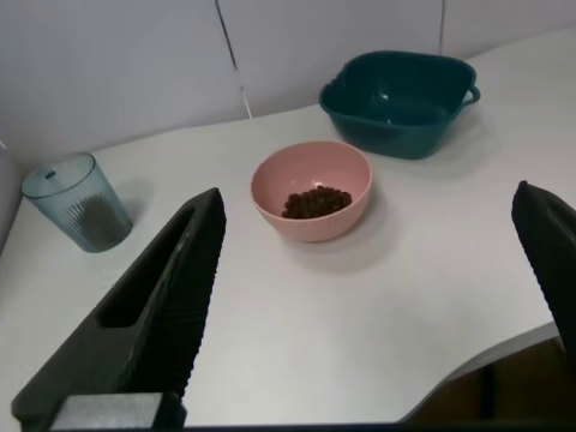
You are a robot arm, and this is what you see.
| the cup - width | 3.1 in. |
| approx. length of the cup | 5.1 in. |
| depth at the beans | 19.2 in. |
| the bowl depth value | 19.7 in. |
